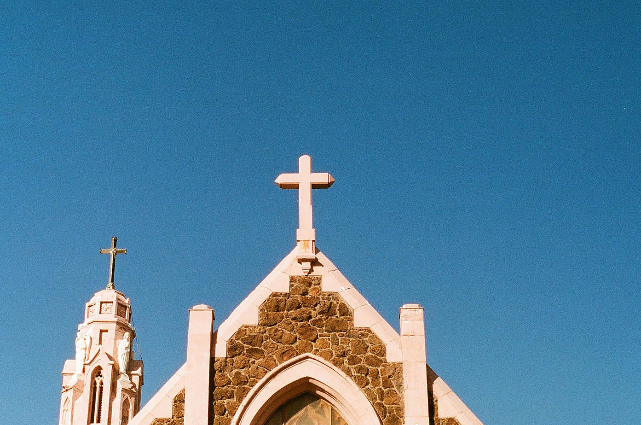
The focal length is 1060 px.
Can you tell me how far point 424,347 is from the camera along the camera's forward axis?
16.7 metres

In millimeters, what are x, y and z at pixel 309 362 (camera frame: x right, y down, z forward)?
(-173, 2350, 16629)

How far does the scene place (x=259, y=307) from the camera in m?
17.1

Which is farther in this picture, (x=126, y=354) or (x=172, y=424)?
(x=126, y=354)

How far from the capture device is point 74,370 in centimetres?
3492

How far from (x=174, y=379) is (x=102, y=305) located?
1934 cm

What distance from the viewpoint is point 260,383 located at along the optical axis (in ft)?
53.7

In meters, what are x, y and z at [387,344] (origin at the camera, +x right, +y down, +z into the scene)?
(1.05, 2.08, 16.80)

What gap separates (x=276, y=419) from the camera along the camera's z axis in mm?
16509

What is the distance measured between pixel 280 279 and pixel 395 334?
82.2 inches

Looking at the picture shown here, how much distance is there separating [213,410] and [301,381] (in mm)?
1425

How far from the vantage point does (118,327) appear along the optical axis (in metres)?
35.1

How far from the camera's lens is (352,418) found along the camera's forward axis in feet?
53.9

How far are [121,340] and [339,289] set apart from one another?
19.2 metres

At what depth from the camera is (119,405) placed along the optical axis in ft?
110

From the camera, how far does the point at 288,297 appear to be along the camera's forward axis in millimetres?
17205

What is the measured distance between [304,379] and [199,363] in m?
1.66

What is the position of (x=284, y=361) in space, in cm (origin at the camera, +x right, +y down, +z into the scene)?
(-57, 233, 1659)

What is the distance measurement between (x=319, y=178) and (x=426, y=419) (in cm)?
456

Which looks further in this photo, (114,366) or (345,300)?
(114,366)
